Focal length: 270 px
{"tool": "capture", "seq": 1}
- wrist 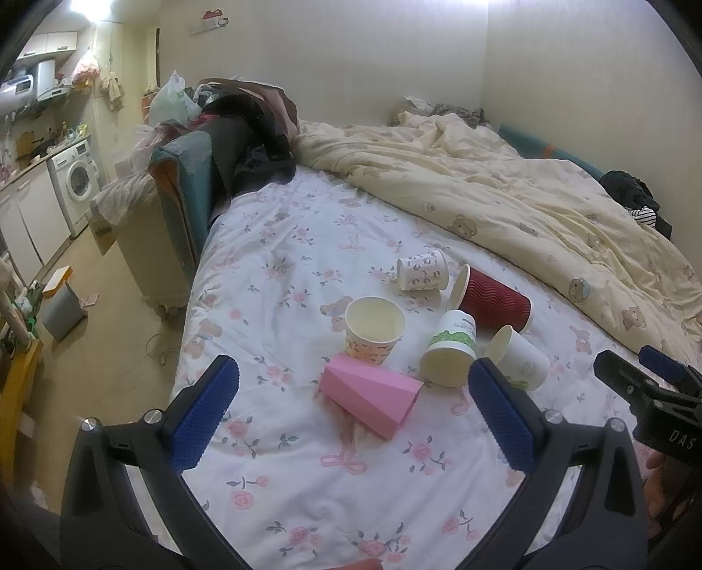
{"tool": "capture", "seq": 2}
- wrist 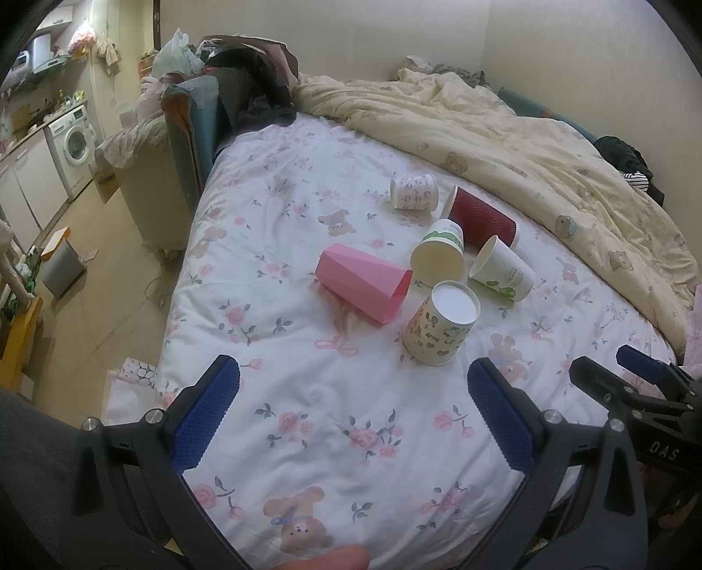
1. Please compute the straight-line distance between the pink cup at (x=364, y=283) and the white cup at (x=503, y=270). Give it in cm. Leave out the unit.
18.3
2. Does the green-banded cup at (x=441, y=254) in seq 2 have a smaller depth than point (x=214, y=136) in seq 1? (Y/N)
Y
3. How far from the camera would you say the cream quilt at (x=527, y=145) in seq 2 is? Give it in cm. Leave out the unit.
65.8
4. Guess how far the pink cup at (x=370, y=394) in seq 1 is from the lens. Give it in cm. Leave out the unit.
23.7
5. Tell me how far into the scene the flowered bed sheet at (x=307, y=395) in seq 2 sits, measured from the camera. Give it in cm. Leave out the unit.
22.7
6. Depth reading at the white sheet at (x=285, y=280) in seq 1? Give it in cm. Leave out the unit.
42.0
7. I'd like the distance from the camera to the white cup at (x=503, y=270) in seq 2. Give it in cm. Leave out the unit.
30.5
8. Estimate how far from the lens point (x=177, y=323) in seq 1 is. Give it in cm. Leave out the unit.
88.0
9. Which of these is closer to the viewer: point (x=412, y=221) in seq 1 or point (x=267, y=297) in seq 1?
point (x=267, y=297) in seq 1
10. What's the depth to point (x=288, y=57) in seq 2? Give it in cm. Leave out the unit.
89.1
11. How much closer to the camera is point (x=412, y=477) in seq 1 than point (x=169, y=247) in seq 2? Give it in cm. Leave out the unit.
63.6
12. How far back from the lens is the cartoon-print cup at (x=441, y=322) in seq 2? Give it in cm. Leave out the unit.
23.1
